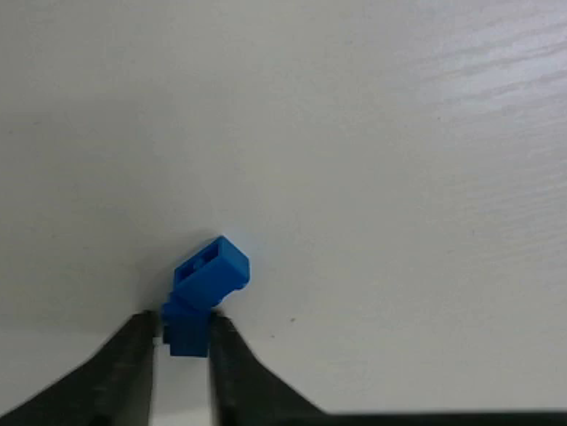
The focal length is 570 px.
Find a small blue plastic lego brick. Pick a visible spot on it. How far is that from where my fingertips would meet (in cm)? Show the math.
Where the fingertips would meet: pixel (178, 327), depth ≈ 14.9 cm
Small blue plastic lego brick: pixel (217, 271), depth ≈ 13.3 cm
Ahead = object depth - fingertip depth = 13.3 - 14.9 = -1.6 cm
Right of the fingertips ≈ 1.0 cm
Down from the fingertips ≈ -1.5 cm
Total distance = √(ahead² + right² + down²) = √((-1.6)² + 1.0² + (-1.5)²) = 2.4 cm
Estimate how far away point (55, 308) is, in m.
0.147
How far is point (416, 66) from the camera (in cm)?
10.5
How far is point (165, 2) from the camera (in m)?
0.099
